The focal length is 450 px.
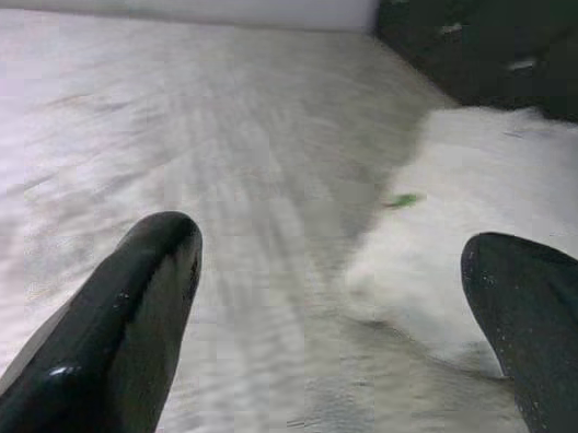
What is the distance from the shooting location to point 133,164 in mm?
724

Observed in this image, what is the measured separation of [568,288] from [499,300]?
19mm

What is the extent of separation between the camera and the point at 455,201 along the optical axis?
1.707 ft

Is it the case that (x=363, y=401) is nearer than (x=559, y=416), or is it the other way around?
(x=559, y=416)

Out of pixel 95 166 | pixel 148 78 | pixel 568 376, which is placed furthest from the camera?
pixel 148 78

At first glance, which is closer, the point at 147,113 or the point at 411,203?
the point at 411,203

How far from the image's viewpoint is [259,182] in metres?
0.735

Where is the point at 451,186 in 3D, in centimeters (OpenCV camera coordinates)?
(20.1, -3.7, 54.7)

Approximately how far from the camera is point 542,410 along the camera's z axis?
76 millimetres

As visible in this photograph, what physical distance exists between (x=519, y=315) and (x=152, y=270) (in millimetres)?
67

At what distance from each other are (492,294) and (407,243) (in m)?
0.415

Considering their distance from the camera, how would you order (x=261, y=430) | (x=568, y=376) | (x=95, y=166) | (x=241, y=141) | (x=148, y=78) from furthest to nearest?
(x=148, y=78), (x=241, y=141), (x=95, y=166), (x=261, y=430), (x=568, y=376)

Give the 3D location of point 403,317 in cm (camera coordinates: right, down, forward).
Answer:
(12.7, 11.3, 49.3)

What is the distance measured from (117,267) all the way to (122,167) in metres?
0.682

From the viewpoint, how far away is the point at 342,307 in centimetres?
54.9

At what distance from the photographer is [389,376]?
1.580ft

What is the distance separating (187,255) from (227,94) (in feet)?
3.013

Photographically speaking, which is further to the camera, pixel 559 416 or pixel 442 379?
pixel 442 379

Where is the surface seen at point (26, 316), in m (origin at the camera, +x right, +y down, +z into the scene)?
(-0.278, 0.107, 0.486)

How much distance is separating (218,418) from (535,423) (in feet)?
1.284

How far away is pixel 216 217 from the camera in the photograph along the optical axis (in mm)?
650

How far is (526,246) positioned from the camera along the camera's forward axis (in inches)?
3.36

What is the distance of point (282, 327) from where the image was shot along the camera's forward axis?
515 millimetres
